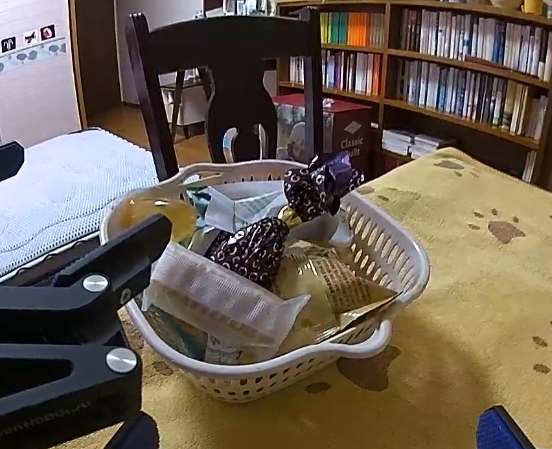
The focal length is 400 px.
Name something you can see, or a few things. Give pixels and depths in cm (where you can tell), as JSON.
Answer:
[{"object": "basket", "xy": [282, 377]}, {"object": "yellow paw-print cloth", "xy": [548, 292], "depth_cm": 28.0}]

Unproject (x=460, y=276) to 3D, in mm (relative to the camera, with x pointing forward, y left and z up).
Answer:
(302, -152, -39)

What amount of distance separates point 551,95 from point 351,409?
1562 millimetres

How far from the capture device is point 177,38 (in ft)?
2.09

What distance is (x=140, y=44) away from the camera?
0.59 meters

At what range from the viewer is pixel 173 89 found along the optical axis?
3403 millimetres

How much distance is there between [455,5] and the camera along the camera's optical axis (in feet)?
4.60

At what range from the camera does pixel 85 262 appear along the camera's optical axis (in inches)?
4.22

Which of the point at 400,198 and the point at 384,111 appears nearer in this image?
the point at 400,198

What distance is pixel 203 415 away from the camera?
0.653ft

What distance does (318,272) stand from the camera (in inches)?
7.56

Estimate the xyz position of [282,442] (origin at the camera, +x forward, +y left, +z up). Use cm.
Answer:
(18.4, -0.1, -11.2)

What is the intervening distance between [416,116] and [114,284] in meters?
2.02

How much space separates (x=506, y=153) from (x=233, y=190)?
1.71m

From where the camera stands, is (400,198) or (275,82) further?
(275,82)

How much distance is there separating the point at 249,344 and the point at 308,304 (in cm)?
3.5

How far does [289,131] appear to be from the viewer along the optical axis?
2.02 m

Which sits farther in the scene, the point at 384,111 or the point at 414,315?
the point at 384,111
